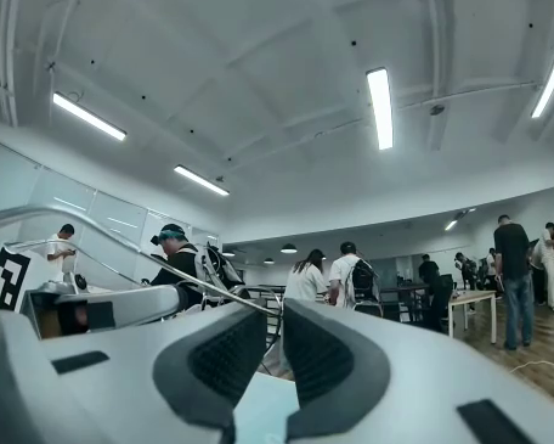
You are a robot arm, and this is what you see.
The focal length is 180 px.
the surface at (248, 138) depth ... 3.24 m
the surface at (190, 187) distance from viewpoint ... 4.25 m
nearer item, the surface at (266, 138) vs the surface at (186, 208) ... the surface at (266, 138)
